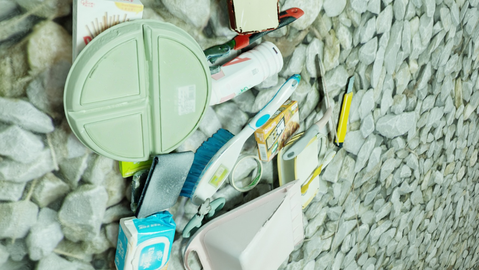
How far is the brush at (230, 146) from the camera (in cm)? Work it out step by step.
Edge pixels: (298, 74), (181, 195)
Physical size parallel to the image plane ≈ 32.3 cm
Apparent size = sqrt((298 - 181)^2 + (195 - 74)^2) = 168 px
Focal length ≈ 340 px
Depth = focal length * physical size / apparent size = 340 * 32.3 / 168 = 65.4 cm
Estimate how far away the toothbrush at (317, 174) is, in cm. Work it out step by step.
Edge pixels: (334, 150), (301, 193)
Physical size parallel to the image plane ≈ 13.0 cm
Apparent size = sqrt((334 - 301)^2 + (193 - 150)^2) = 54 px
Depth = focal length * physical size / apparent size = 340 * 13.0 / 54 = 81.9 cm
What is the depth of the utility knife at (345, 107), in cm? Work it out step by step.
Edge pixels: (352, 76), (338, 146)
Physical size parallel to the image plane ≈ 18.9 cm
Apparent size = sqrt((352 - 338)^2 + (146 - 76)^2) = 71 px
Depth = focal length * physical size / apparent size = 340 * 18.9 / 71 = 90.5 cm
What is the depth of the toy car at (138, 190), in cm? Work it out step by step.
Edge pixels: (147, 169), (133, 212)
Physical size parallel to the image plane ≈ 8.1 cm
Apparent size = sqrt((147 - 133)^2 + (212 - 169)^2) = 45 px
Depth = focal length * physical size / apparent size = 340 * 8.1 / 45 = 61.2 cm
